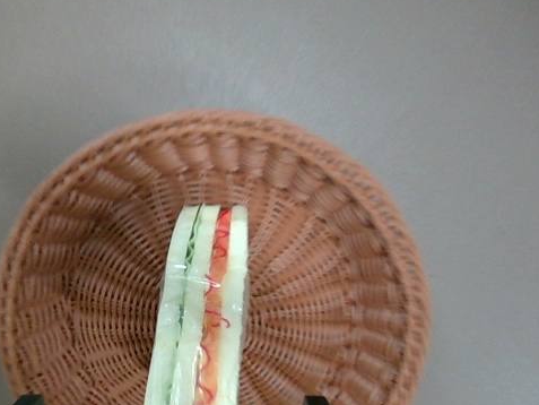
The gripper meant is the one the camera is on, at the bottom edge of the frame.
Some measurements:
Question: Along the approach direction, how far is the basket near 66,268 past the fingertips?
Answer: The along-axis distance from the fingertips to the basket near 66,268 works out to 17.1 centimetres.

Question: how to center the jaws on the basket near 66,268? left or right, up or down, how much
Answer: The end effector points straight at the basket near 66,268 after shifting 9.5 centimetres left and 1.9 centimetres up.

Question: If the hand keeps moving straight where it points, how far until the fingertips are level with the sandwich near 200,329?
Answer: Moving straight along its axis, the tool tip reaches the level of the sandwich near 200,329 after 8.7 centimetres.

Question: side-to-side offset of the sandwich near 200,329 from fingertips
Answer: Compared with the fingertips, the sandwich near 200,329 sits off to the side by 0.7 centimetres right.

